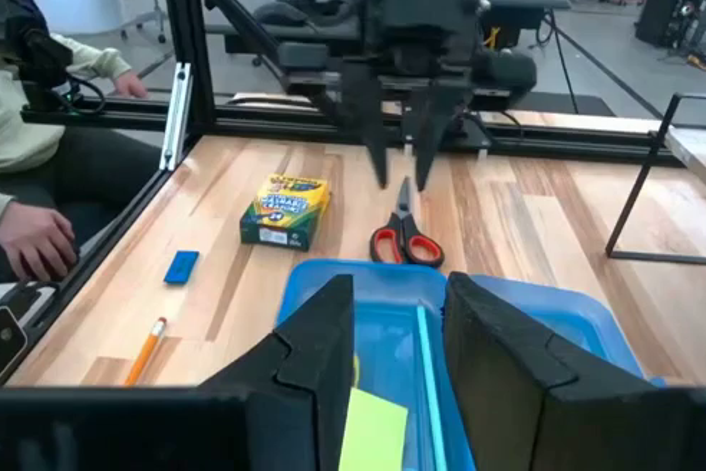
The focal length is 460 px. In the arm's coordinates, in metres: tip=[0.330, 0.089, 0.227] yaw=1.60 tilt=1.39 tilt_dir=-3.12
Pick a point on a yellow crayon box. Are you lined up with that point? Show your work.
Yellow crayon box: at (280, 220)
Spot straight below the gripper: below the picture
Offset right in the picture ≈ -0.086 m
Offset up in the picture ≈ 0.322 m
Picture right, in the arm's axes = (cos(yaw), sin(yaw)) = (cos(1.60), sin(1.60)) = (-0.029, 1.000)
Picture up, in the arm's axes = (-sin(yaw), cos(yaw)) = (-1.000, -0.029)
Move = offset right * picture right + offset up * picture up = -0.086 * (-0.029, 1.000) + 0.322 * (-1.000, -0.029) = (-0.320, -0.095) m
New position = tip + move = (0.330, 0.089) + (-0.320, -0.095) = (0.010, -0.006) m
Distance to move = sqrt((-0.320)^2 + (-0.095)^2) = 0.334 m
Lined up (within 0.02 m)? 0.334 >= 0.02, so no
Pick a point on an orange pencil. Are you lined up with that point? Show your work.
Orange pencil: at (158, 328)
Spot straight below the gripper: below the picture
Offset right in the picture ≈ -0.175 m
Offset up in the picture ≈ 0.199 m
Picture right, in the arm's axes = (cos(yaw), sin(yaw)) = (cos(1.60), sin(1.60)) = (-0.029, 1.000)
Picture up, in the arm's axes = (-sin(yaw), cos(yaw)) = (-1.000, -0.029)
Move = offset right * picture right + offset up * picture up = -0.175 * (-0.029, 1.000) + 0.199 * (-1.000, -0.029) = (-0.194, -0.181) m
New position = tip + move = (0.330, 0.089) + (-0.194, -0.181) = (0.136, -0.092) m
Distance to move = sqrt((-0.194)^2 + (-0.181)^2) = 0.265 m
Lined up (within 0.02 m)? 0.265 >= 0.02, so no
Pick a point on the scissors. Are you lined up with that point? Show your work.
Scissors: at (401, 233)
Spot straight below the gripper: below the picture
Offset right in the picture ≈ 0.041 m
Offset up in the picture ≈ 0.338 m
Picture right, in the arm's axes = (cos(yaw), sin(yaw)) = (cos(1.60), sin(1.60)) = (-0.029, 1.000)
Picture up, in the arm's axes = (-sin(yaw), cos(yaw)) = (-1.000, -0.029)
Move = offset right * picture right + offset up * picture up = 0.041 * (-0.029, 1.000) + 0.338 * (-1.000, -0.029) = (-0.339, 0.031) m
New position = tip + move = (0.330, 0.089) + (-0.339, 0.031) = (-0.009, 0.120) m
Distance to move = sqrt((-0.339)^2 + 0.031^2) = 0.340 m
Lined up (within 0.02 m)? 0.340 >= 0.02, so no
